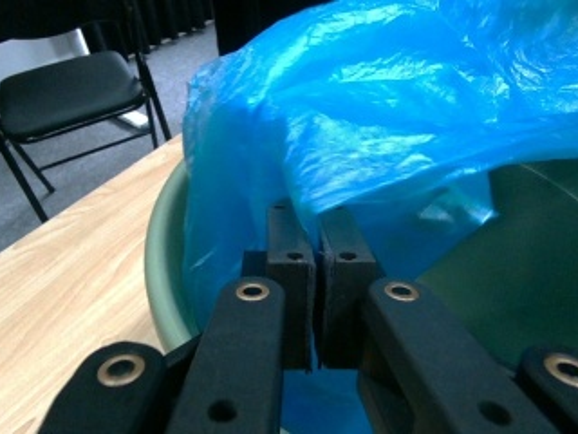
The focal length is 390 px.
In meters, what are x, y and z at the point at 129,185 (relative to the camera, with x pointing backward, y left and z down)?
(-0.488, 0.204, -0.040)

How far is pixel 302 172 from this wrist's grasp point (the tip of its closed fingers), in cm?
1.7

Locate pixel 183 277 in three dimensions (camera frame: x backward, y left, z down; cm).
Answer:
(-14.1, 3.9, 2.2)

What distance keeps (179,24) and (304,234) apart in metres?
2.65

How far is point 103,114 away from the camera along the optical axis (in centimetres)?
101.6

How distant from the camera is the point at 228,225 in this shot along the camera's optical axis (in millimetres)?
131

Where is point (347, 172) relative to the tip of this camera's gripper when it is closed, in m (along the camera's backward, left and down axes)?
(0.011, -0.011, -0.013)

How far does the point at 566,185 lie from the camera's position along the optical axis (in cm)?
19.6

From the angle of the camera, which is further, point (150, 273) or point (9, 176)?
point (9, 176)

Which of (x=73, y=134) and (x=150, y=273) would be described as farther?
(x=73, y=134)

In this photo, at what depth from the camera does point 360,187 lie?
9.9cm

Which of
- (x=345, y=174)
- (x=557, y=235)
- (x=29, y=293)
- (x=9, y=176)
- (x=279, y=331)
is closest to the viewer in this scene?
(x=279, y=331)

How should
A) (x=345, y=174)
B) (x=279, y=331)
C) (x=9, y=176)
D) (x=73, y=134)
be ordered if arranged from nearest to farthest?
(x=279, y=331)
(x=345, y=174)
(x=9, y=176)
(x=73, y=134)

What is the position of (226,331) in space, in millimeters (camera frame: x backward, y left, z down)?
(-61, 10, 18)

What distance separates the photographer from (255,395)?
50 mm

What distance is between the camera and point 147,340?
0.34 m

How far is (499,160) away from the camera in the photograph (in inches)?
4.02

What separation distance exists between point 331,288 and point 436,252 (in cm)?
5.2

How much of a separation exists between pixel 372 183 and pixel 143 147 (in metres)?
1.66

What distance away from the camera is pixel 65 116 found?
0.97 m

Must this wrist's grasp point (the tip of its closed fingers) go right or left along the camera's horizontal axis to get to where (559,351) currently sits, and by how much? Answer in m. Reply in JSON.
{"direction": "right", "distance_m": 0.037}

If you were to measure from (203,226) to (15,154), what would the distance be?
1.77 m

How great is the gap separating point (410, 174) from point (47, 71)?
1353mm

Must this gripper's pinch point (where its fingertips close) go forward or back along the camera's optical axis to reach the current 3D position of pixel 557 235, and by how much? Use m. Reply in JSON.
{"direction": "forward", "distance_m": 0.088}

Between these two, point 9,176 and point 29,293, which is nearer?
point 29,293

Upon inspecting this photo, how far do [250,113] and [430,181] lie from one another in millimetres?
55

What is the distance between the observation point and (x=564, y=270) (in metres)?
0.20
